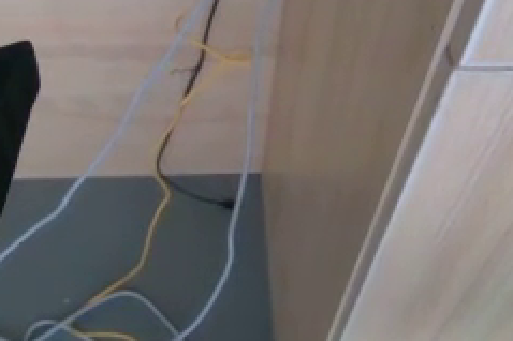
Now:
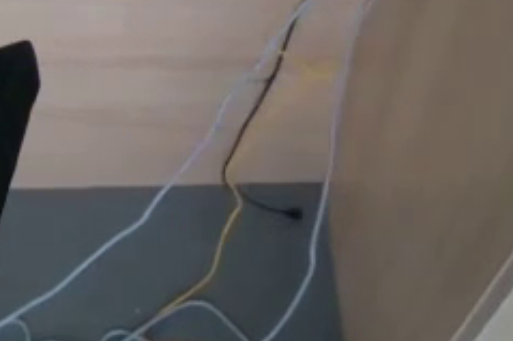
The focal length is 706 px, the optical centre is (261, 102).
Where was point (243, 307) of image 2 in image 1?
[169, 297]
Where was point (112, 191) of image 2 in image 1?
[49, 182]
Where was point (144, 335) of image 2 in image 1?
[72, 325]
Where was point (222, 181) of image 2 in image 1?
[156, 172]
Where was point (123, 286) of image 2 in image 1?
[53, 276]
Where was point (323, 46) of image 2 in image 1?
[245, 35]
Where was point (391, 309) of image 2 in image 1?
[298, 299]
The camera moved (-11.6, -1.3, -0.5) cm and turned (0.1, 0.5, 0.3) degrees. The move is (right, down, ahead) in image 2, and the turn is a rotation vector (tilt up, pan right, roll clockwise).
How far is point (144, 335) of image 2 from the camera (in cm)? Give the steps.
In image 1: (72, 325)
Lens distortion: small
Corrected for the turn = (72, 325) rotated by (-0.1, -0.5, -0.3) degrees = (66, 328)
Shift in x = 66 − 144 = -78 px
Pixels from centre = 66 − 261 = -195 px
Depth = (focal length × move right − pixels from centre × move ahead) / shift = (706 × (-11.6) − (-195) × (-0.5)) / (-78) = (-8189.6 − 97.5) / (-78) = -8287.1 / (-78) = 106.2 cm
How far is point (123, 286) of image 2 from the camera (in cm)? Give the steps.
In image 1: (53, 276)
Lens distortion: small
Corrected for the turn = (53, 276) rotated by (-0.1, -0.5, -0.3) degrees = (47, 279)
Shift in x = 47 − 123 = -76 px
Pixels from centre = 47 − 261 = -214 px
Depth = (focal length × move right − pixels from centre × move ahead) / shift = (706 × (-11.6) − (-214) × (-0.5)) / (-76) = (-8189.6 − 107) / (-76) = -8296.6 / (-76) = 109.2 cm
